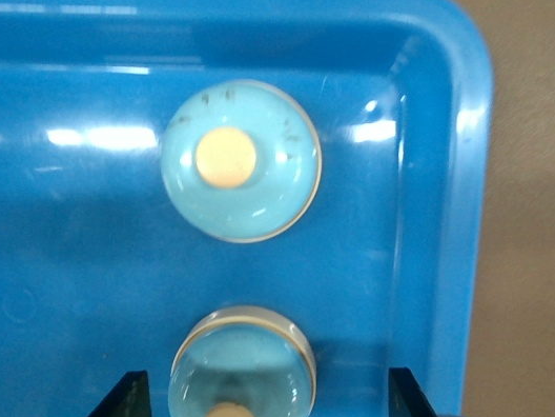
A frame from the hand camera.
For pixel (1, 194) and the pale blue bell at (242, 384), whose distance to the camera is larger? pixel (1, 194)
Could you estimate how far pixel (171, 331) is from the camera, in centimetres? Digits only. 18.6
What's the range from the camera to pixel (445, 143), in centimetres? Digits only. 14.2
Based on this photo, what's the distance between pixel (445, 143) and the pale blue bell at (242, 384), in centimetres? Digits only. 11.4
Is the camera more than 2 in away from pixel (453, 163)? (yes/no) Yes.
